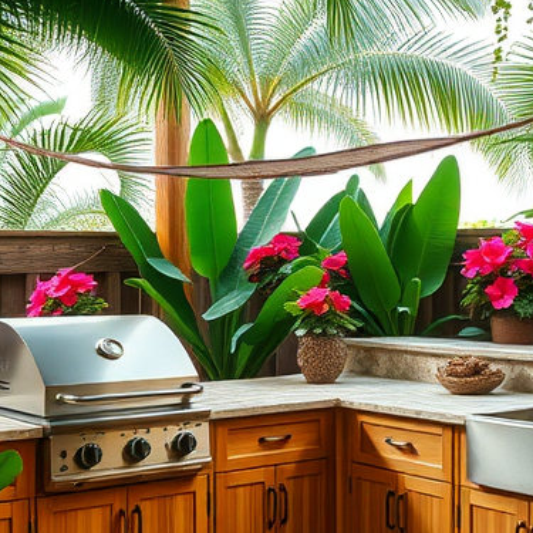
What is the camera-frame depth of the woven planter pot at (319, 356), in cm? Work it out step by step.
Edges: (296, 359), (347, 359)
Actual size parallel to the image plane ≈ 19.1 cm
Size in the image = 347 − 296 = 51 px
Focal length ≈ 1140 px
Depth = focal length × actual size / size in the image = 1140 × 19.1 / 51 = 426.9 cm
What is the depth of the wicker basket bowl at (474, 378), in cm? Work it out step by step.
Edges: (435, 376), (504, 376)
Actual size parallel to the image plane ≈ 23.7 cm
Size in the image = 504 − 435 = 69 px
Depth = focal length × actual size / size in the image = 1140 × 23.7 / 69 = 391.6 cm
